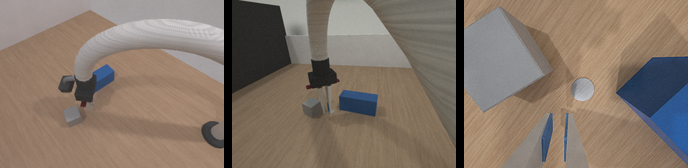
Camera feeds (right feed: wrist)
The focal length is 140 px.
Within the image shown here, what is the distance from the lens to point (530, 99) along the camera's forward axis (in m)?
0.146

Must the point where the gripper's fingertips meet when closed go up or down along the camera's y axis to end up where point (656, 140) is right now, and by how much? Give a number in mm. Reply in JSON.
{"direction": "down", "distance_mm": 31}

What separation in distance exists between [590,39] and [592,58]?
0.060ft

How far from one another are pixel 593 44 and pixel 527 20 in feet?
0.222

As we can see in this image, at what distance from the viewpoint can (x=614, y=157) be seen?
0.533ft

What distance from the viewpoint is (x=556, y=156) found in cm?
15.9

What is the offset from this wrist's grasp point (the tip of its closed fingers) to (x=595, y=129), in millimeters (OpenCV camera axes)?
(36, 16, 29)

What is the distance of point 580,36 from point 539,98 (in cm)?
7.5

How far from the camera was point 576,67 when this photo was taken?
0.142 m

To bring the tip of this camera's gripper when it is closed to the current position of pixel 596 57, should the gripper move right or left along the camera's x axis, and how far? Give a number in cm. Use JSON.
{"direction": "right", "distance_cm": 3.6}

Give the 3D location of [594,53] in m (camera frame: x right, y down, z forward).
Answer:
(0.019, -0.031, 0.140)

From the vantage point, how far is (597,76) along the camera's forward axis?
0.145m

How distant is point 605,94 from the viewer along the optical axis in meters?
0.148

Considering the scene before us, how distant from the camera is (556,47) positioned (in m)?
0.138

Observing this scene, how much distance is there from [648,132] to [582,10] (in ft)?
0.489

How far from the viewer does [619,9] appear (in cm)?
13.4

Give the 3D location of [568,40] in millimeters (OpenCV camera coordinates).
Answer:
(-8, -42, 137)

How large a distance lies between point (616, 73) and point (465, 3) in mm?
157

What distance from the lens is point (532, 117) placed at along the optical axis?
14.9cm

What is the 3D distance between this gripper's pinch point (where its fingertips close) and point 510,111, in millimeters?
59

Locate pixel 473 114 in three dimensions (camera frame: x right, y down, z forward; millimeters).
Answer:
(-107, 31, 146)

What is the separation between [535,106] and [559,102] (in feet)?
0.085
